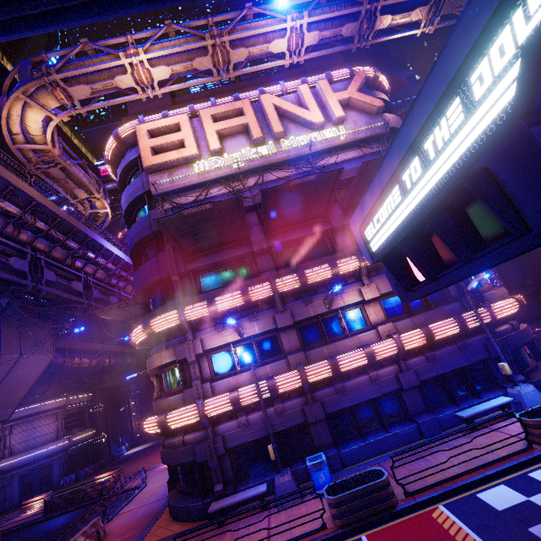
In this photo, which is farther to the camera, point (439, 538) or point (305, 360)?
point (305, 360)

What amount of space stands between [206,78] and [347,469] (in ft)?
78.3

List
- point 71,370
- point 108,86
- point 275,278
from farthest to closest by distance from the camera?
point 71,370 > point 108,86 > point 275,278

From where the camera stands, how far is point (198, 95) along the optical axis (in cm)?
2270

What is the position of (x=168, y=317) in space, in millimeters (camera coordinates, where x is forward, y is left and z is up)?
(14000, 5272, -2428)

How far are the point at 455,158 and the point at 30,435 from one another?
4304cm

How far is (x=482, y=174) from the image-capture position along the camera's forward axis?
2076 mm

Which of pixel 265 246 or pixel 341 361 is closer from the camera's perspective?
pixel 341 361

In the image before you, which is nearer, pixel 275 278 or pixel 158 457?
pixel 275 278

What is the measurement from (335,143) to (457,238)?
1673 centimetres

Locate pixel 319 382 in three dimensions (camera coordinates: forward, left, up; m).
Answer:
(13.67, -2.46, -5.66)

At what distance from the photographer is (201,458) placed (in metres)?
12.5

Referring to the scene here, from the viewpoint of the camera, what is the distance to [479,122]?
208cm

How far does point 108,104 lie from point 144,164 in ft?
18.5

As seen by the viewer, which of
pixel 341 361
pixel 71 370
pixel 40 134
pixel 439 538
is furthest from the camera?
pixel 71 370

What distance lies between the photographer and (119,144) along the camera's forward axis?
61.7 feet

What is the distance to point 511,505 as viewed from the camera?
754cm

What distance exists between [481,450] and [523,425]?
1.79 meters

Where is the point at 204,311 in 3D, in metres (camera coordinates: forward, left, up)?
(14.09, 3.46, -2.14)

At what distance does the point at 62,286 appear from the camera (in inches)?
779

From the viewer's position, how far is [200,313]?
14.1 metres

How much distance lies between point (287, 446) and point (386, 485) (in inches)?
222

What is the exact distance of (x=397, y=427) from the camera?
1319cm
